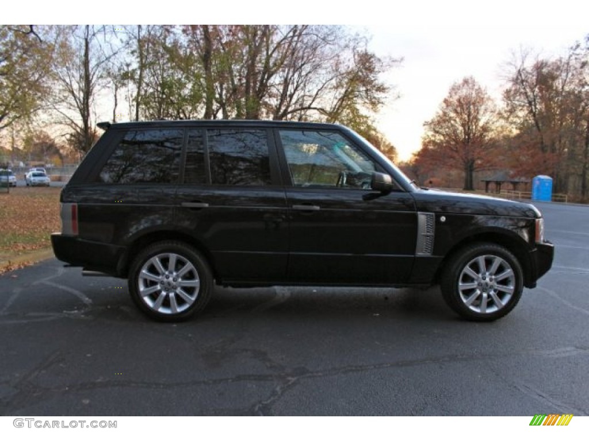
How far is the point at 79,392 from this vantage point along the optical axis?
2.74 m

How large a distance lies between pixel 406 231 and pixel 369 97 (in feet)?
62.0

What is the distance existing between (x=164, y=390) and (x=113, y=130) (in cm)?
271

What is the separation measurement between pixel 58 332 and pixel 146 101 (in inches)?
597

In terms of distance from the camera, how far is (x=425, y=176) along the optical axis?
241 ft

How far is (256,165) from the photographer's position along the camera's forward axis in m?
4.03

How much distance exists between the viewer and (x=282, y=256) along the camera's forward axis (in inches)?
156

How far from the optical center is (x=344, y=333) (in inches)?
151

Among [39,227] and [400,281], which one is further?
[39,227]

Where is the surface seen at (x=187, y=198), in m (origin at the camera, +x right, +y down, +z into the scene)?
(-1.04, -0.21, 3.92)

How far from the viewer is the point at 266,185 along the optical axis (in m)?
3.96

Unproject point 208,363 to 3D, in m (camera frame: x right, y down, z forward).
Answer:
(-0.68, 1.13, 3.18)

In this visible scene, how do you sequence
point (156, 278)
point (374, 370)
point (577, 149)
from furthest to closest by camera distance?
1. point (577, 149)
2. point (156, 278)
3. point (374, 370)

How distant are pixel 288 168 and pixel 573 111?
4568 cm

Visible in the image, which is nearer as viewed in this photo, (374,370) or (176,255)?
(374,370)

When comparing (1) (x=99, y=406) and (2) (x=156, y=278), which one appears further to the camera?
(2) (x=156, y=278)

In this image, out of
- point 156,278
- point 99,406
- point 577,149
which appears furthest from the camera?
point 577,149

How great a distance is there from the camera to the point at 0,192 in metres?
23.6

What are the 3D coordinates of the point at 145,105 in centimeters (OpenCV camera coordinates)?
(-635, -491, 1717)

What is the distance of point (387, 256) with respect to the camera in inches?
156

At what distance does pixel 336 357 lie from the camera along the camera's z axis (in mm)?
3320

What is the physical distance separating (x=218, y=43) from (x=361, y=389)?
1878 cm

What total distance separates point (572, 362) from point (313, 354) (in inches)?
82.5
